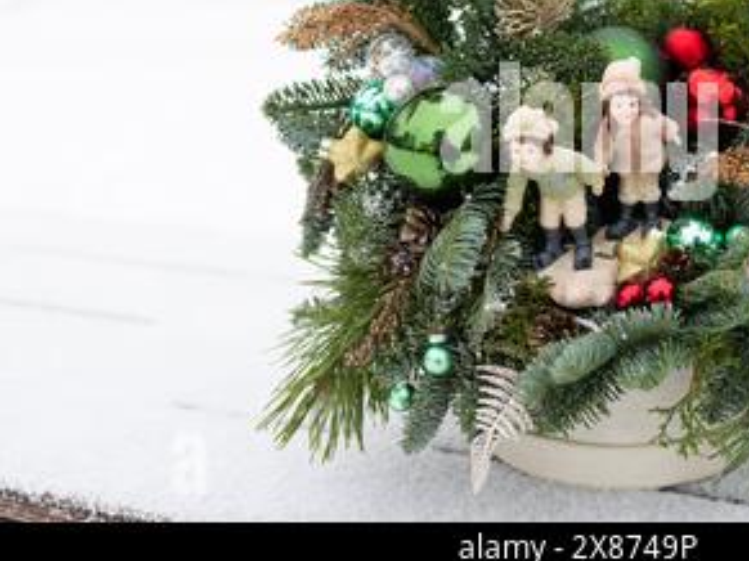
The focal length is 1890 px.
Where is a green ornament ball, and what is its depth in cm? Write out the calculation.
Position in the image: (433, 140)
Edge pixels: (410, 183), (456, 96)
Size in the image = sqrt((456 - 410)^2 + (183 - 96)^2) = 98 px
True size: about 5.7 cm
Depth = focal length * true size / size in the image = 1890 * 5.7 / 98 = 109.9 cm
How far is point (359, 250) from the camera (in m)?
1.116
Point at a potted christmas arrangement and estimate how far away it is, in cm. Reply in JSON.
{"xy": [619, 178], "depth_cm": 112.2}
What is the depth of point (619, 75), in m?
1.079
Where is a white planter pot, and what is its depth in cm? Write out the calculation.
Position in the image: (616, 449)
Edge pixels: (500, 459), (719, 459)
Size in the image = 719 - 500 = 219 px
True size: about 13.2 cm
Depth = focal length * true size / size in the image = 1890 * 13.2 / 219 = 113.9 cm
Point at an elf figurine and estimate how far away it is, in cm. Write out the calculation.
Position in the image: (631, 145)
Edge pixels: (626, 60), (642, 232)
Size in the image = sqrt((642 - 626)^2 + (232 - 60)^2) = 173 px
True size: about 9.9 cm
Depth = focal length * true size / size in the image = 1890 * 9.9 / 173 = 108.2 cm
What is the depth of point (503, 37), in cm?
113.4
